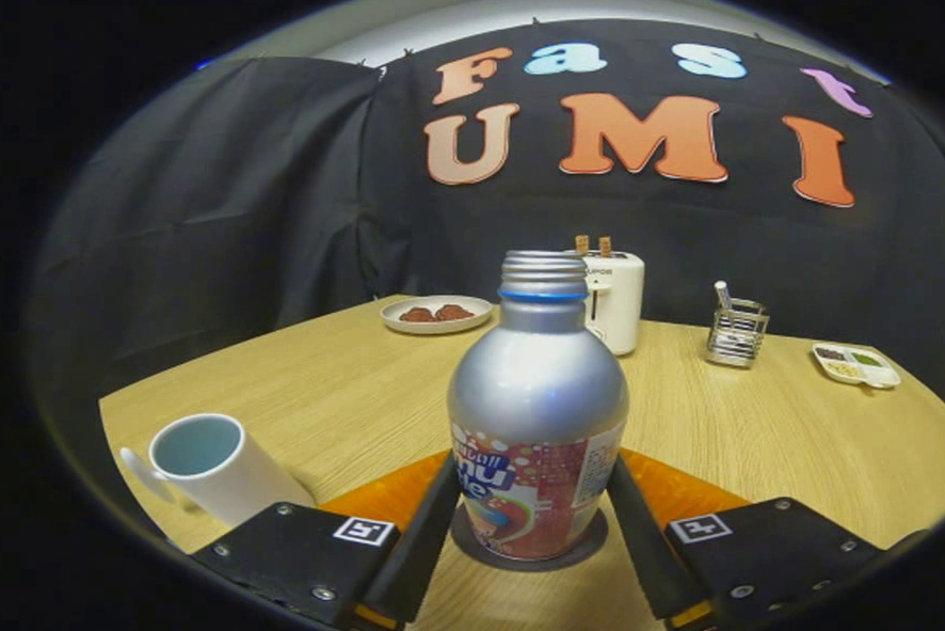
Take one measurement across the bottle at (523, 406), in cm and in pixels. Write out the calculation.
True span ≈ 5.6 cm
Edge pixels: (449, 406), (628, 406)
Span in pixels = 628 - 449 = 179 px
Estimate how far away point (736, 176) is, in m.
0.527
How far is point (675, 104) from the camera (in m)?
0.508
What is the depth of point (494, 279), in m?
0.833
